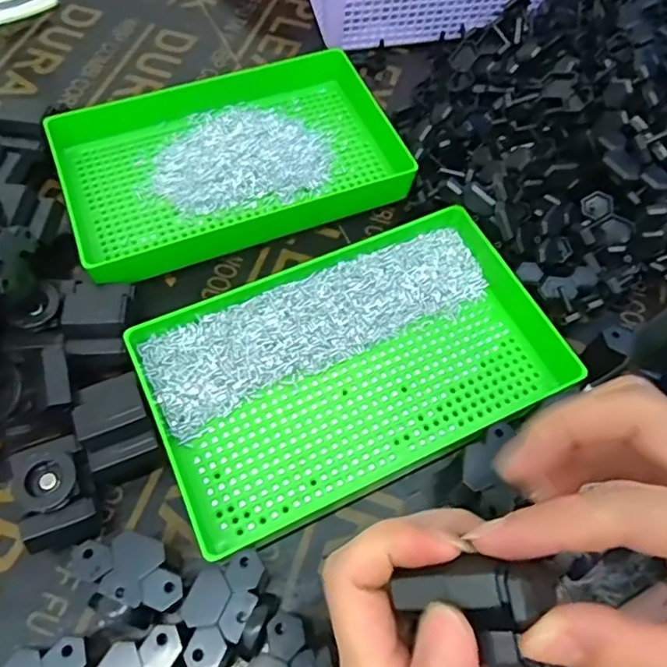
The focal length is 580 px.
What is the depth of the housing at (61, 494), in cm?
32.3
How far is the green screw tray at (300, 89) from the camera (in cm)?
45.0
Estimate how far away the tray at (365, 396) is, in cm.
36.7
